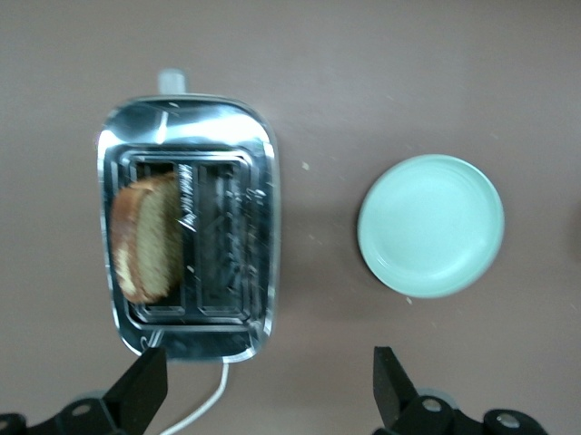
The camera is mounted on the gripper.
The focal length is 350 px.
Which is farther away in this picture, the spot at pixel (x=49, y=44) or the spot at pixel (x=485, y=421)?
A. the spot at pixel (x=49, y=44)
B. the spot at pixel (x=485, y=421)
A. the spot at pixel (x=49, y=44)
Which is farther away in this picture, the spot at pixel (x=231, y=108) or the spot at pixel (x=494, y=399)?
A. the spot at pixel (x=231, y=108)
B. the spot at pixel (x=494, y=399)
B. the spot at pixel (x=494, y=399)
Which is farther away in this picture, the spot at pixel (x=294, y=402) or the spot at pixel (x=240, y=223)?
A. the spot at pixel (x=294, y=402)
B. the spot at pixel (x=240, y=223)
A. the spot at pixel (x=294, y=402)
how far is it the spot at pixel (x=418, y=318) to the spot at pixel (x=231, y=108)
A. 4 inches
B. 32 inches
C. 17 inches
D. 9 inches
C. 17 inches
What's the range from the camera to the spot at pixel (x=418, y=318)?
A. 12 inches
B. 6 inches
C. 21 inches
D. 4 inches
C. 21 inches
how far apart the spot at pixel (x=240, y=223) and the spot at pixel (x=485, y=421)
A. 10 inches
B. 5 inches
A. 10 inches
